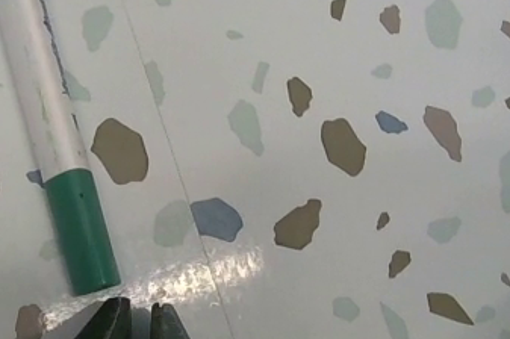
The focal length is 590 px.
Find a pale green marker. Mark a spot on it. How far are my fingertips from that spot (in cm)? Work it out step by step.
Where the fingertips would meet: at (140, 312), depth ≈ 14.8 cm
Pale green marker: at (20, 12), depth ≈ 15.3 cm
Forward = object depth − fingertip depth = 15.3 − 14.8 = 0.5 cm
Right of the fingertips ≈ -3.1 cm
Down from the fingertips ≈ -7.7 cm
Distance = √(forward² + right² + down²) = √(0.5² + (-3.1)² + (-7.7)²) = 8.3 cm
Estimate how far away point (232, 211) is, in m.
0.169
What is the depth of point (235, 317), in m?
0.163
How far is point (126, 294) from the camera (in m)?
0.156
